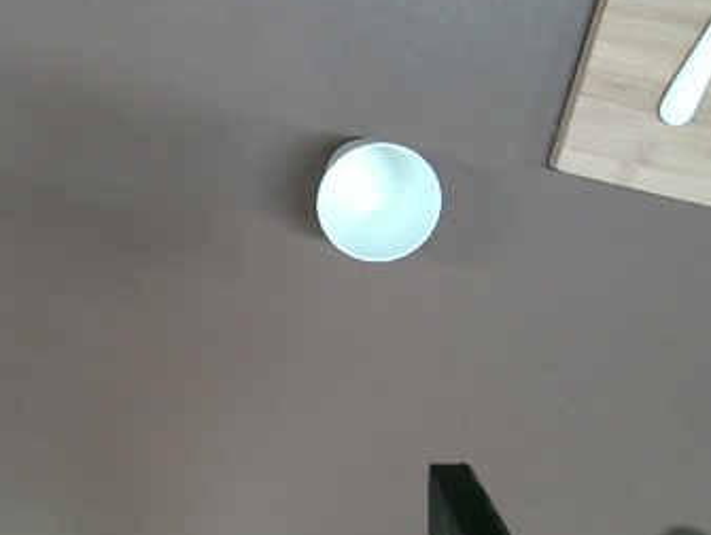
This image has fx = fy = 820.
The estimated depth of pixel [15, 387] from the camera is 618 mm.
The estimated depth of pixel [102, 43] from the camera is 545 mm.
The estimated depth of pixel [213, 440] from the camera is 647 mm.
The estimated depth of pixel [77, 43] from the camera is 543 mm.
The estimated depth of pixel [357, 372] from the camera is 641 mm.
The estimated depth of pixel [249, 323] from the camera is 621 mm.
